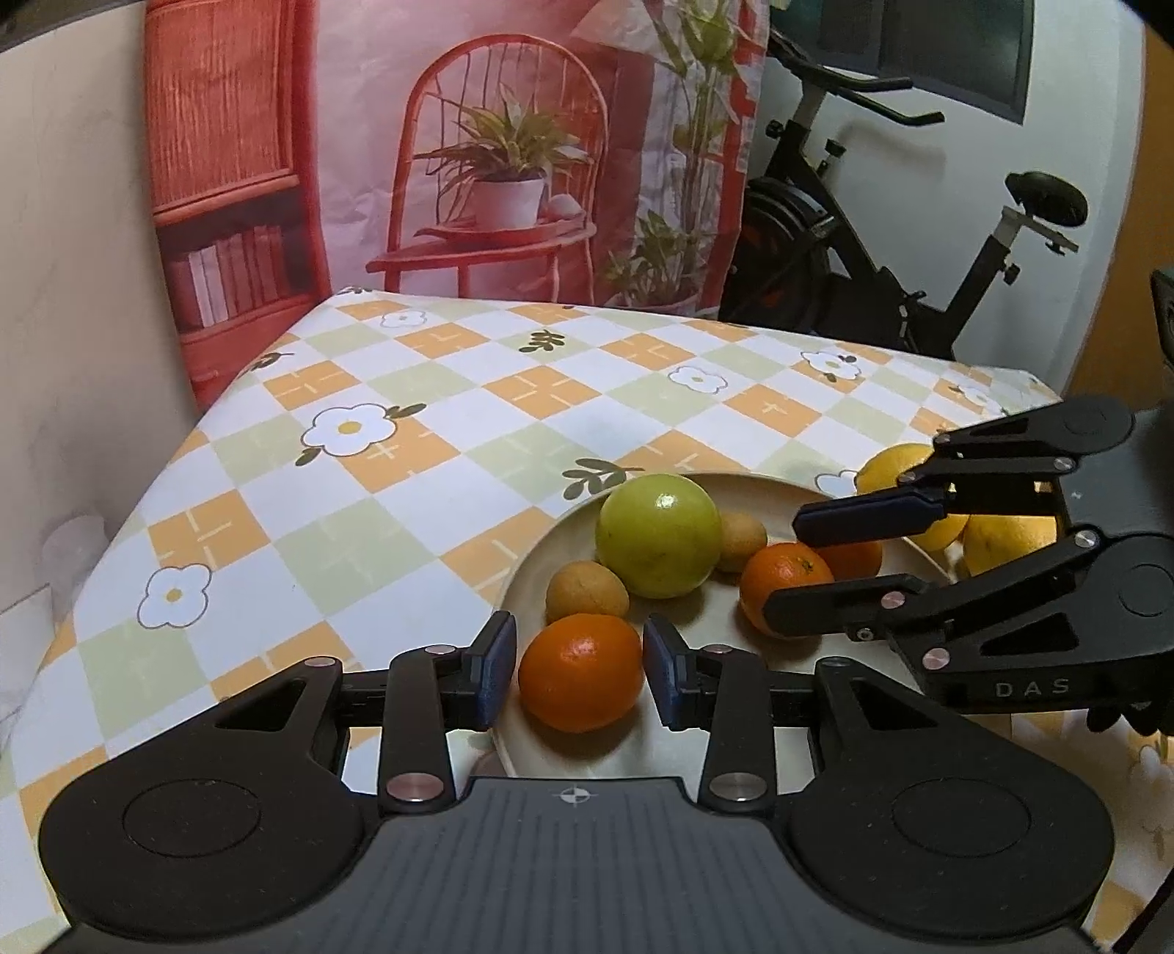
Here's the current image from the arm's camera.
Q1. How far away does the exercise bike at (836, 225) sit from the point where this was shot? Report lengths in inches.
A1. 45.5 inches.

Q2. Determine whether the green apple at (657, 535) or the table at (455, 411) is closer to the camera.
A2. The green apple.

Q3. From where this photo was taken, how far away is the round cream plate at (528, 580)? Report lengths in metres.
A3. 0.195 metres.

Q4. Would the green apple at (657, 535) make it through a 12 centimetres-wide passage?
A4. Yes.

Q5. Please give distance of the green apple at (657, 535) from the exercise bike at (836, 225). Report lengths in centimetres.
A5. 134.6 centimetres.

